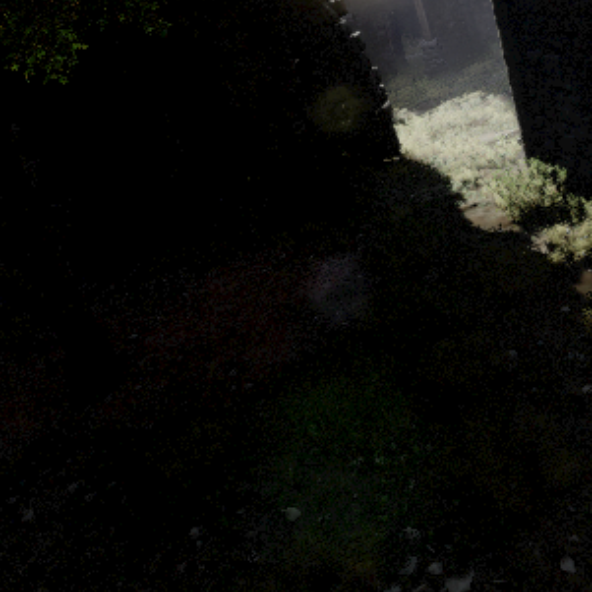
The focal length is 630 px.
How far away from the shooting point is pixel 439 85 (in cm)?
1935

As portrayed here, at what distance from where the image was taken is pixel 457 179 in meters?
10.9

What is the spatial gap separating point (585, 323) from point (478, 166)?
6.33 meters

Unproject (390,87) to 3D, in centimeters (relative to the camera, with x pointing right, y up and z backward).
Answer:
(337, 735, -2097)

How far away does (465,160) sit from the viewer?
41.4 ft

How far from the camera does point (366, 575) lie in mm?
4458

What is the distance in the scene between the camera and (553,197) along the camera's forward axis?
26.9 ft

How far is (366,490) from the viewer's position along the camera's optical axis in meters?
5.27

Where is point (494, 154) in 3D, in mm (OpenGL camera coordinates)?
(4147, 2952, -12443)

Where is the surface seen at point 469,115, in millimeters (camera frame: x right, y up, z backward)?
(4597, 4779, -15694)

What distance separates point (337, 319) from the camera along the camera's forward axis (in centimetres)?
782

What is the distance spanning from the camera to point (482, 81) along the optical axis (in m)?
18.2

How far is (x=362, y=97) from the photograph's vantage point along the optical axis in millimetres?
13291
